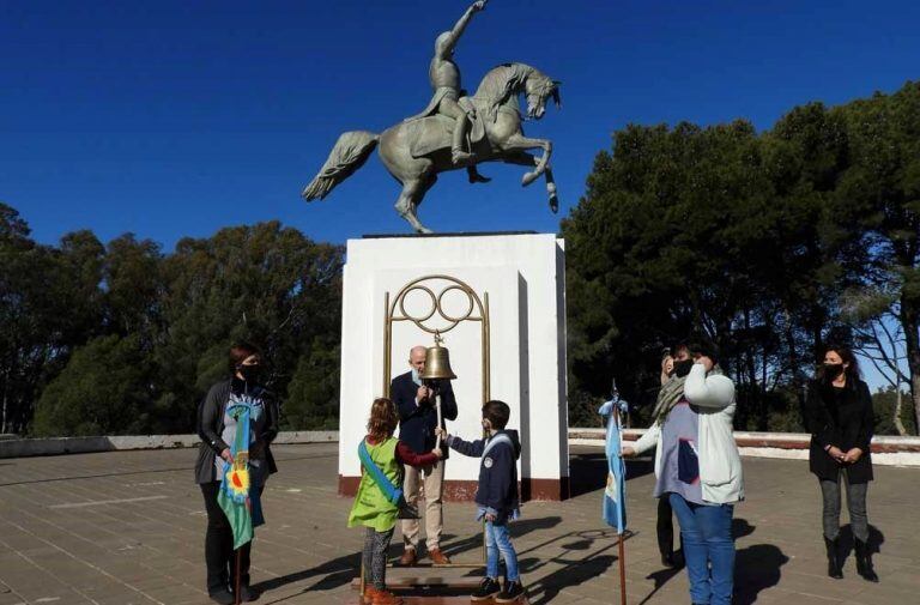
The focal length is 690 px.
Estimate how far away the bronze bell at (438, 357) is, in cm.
474.6
